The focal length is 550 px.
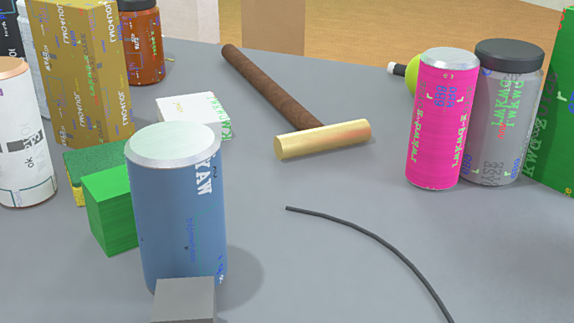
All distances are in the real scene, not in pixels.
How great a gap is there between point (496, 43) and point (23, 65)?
0.431m

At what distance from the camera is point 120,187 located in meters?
0.445

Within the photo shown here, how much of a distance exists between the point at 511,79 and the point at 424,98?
0.078 metres

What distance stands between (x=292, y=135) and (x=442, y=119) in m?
0.163

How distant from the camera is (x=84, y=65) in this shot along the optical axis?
54.5cm

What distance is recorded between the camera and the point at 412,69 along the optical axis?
71.5cm

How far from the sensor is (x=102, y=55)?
540 mm

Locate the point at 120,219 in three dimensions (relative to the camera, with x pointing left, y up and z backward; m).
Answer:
(0.136, -0.047, -0.447)

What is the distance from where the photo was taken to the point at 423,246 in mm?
472

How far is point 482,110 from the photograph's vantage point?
51.5cm

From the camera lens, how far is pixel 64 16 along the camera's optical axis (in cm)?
52.8

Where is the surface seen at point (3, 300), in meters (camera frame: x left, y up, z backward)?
(0.213, -0.105, -0.412)

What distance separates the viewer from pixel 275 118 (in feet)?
2.260

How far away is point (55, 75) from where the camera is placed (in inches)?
22.61

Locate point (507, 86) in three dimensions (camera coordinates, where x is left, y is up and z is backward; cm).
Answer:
(-19.9, 6.8, -49.4)
